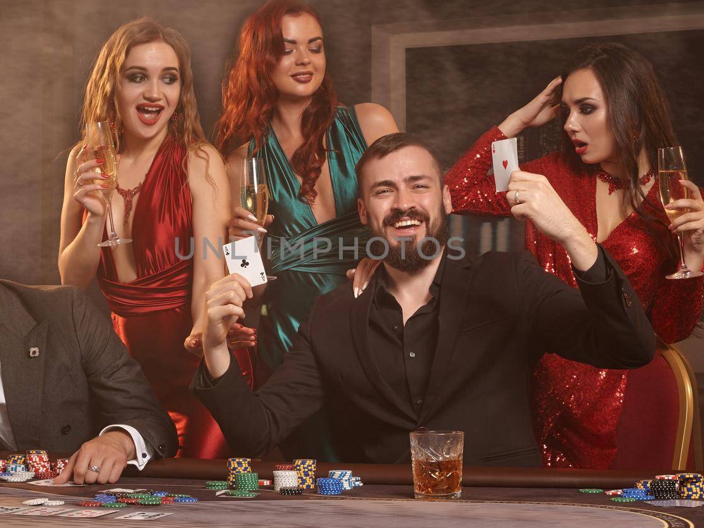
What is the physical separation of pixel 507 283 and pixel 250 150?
2.81 ft

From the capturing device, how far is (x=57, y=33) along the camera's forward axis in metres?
3.00

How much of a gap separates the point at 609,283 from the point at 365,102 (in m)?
1.01

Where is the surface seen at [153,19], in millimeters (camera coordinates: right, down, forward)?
(-587, -724, 2860)

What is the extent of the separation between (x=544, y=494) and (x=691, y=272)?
3.00 ft

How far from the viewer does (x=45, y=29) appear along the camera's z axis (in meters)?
3.03

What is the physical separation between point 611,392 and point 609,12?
0.97 m

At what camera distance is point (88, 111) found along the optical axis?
2870 mm

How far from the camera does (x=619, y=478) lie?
161 centimetres

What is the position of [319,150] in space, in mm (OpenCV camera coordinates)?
(-89, -308, 2644)

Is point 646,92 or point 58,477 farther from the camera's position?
point 646,92

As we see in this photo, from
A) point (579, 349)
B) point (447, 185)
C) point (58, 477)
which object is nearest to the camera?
point (58, 477)

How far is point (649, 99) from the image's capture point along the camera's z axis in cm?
244

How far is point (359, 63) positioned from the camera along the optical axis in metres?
2.69

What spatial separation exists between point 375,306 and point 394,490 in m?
0.78

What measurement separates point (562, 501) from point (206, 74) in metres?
1.77

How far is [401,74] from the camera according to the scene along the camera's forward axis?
2669mm

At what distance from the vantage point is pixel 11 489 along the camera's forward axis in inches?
62.9

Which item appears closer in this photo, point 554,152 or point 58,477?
point 58,477

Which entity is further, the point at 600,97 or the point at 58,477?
the point at 600,97

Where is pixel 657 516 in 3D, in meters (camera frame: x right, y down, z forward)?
(0.39, 0.33, 1.29)

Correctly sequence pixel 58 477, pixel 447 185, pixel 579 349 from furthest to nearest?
1. pixel 447 185
2. pixel 579 349
3. pixel 58 477

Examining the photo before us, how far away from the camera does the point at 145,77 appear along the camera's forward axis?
9.23ft
